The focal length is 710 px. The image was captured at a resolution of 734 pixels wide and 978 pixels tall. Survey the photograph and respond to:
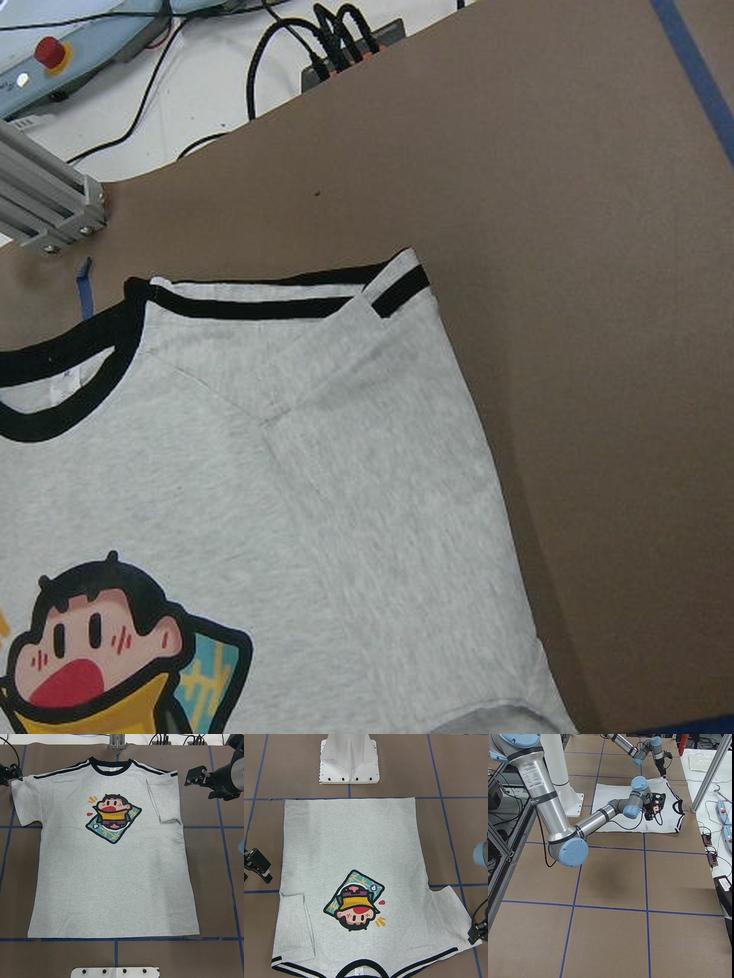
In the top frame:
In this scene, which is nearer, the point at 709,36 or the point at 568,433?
the point at 568,433

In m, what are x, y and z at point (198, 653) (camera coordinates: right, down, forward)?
(-0.091, 0.155, 0.380)

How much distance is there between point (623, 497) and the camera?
0.319m

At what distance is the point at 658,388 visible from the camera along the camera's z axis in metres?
0.326

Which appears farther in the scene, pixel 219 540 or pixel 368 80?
pixel 368 80

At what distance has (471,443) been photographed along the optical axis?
344mm

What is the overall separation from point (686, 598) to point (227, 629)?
8.93 inches

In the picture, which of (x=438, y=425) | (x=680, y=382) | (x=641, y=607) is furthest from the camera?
(x=438, y=425)

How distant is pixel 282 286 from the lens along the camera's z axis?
16.60 inches

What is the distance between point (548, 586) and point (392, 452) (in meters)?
0.098

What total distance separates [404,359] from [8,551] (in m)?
0.295

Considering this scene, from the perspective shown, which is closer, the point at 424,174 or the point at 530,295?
the point at 530,295

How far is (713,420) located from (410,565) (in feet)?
0.502

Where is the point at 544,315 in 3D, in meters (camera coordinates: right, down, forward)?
(0.090, -0.026, 0.358)

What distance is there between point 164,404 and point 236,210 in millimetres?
135

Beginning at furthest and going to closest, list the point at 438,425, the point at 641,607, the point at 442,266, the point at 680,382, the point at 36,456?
1. the point at 36,456
2. the point at 442,266
3. the point at 438,425
4. the point at 680,382
5. the point at 641,607

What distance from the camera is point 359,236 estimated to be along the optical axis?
1.372 ft

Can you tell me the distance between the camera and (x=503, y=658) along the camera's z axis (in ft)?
0.998

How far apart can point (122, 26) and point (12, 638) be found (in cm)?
56.5

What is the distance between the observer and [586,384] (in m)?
0.340

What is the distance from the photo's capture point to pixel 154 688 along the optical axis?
0.385 metres

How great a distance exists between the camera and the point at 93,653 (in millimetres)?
407

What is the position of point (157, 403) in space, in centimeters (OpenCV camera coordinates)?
(-13.0, 2.2, 44.0)
